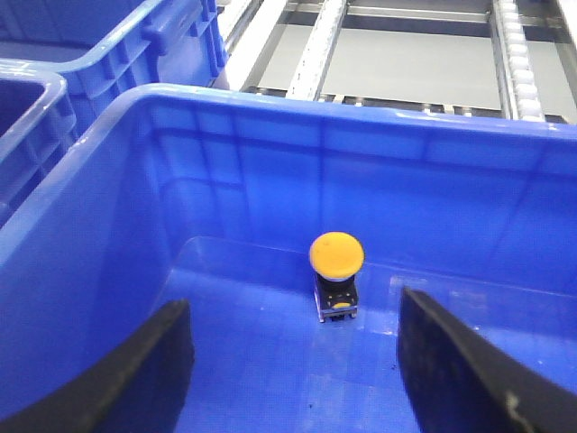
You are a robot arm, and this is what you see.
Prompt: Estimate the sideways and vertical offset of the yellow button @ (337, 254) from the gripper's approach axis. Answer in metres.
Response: right: 0.033 m / down: 0.066 m

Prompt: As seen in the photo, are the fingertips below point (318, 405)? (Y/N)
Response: N

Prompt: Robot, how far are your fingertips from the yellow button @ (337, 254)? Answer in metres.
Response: 0.187 m

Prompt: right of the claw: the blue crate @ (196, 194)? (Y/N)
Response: N

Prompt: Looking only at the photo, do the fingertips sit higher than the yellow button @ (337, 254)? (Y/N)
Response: N

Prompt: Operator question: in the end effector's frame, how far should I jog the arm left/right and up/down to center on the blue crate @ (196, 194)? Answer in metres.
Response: left: 0.076 m / down: 0.047 m

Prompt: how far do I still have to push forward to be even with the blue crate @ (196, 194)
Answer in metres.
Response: 0.248 m

